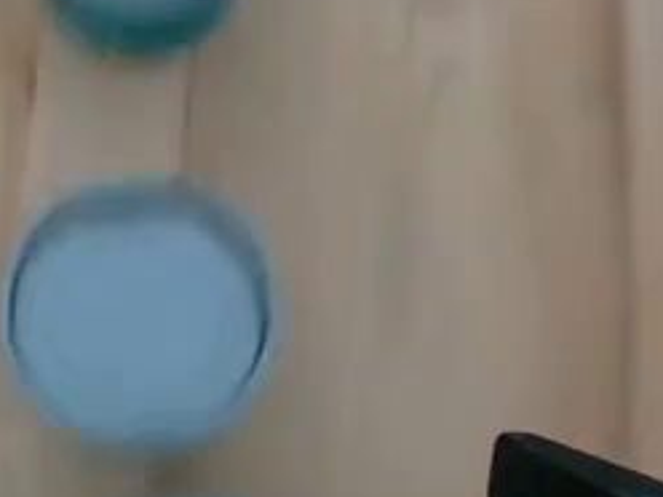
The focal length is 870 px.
What's the camera depth reading for point (656, 324)?
284 millimetres
Identify whichever of point (191, 287) and point (124, 9) lies farther from the camera.
Point (124, 9)
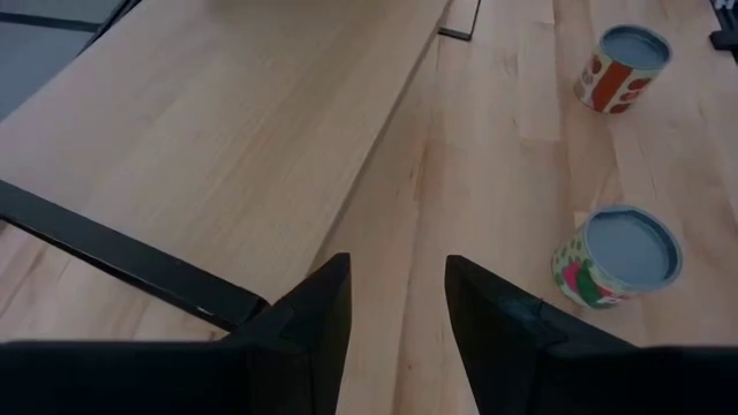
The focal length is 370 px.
What's the camera depth reading for point (303, 309)?
70 millimetres
Identify whichever of point (42, 268) and point (99, 262) lies farther from the camera.
Point (42, 268)
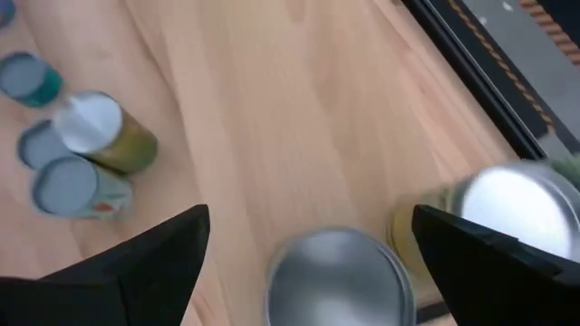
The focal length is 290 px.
What's the camera depth reading for point (537, 270)?
61 millimetres
Identify whichever of point (131, 210) and point (247, 117) lies farther from the camera.
Point (131, 210)
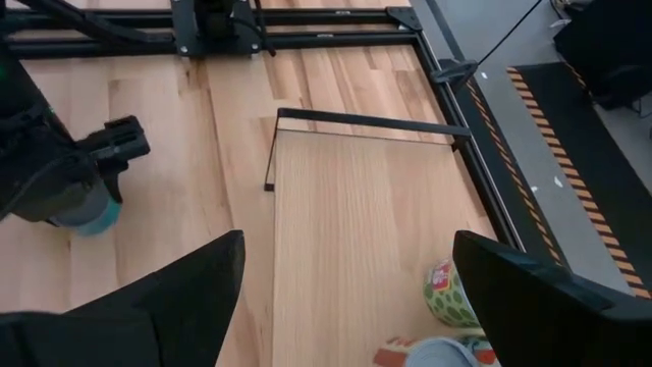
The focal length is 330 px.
What's the camera depth reading for point (409, 327)?
283 millimetres
Identify whichever of point (422, 139) and point (351, 201) lies farther from the camera.
Point (422, 139)
